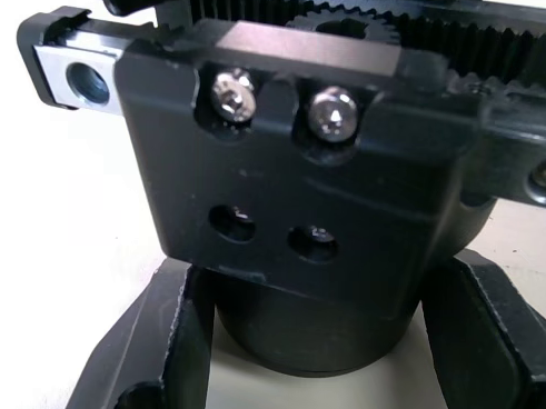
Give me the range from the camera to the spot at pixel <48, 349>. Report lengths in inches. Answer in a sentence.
The spot at pixel <48, 349> has a depth from the camera of 3.8 inches.
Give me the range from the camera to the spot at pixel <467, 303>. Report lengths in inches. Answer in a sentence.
The spot at pixel <467, 303> has a depth from the camera of 2.7 inches.
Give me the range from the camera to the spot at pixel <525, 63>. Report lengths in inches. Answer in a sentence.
The spot at pixel <525, 63> has a depth from the camera of 2.5 inches.
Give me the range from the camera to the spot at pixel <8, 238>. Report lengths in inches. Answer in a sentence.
The spot at pixel <8, 238> has a depth from the camera of 4.8 inches.
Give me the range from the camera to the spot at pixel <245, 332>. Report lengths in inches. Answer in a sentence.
The spot at pixel <245, 332> has a depth from the camera of 3.4 inches.
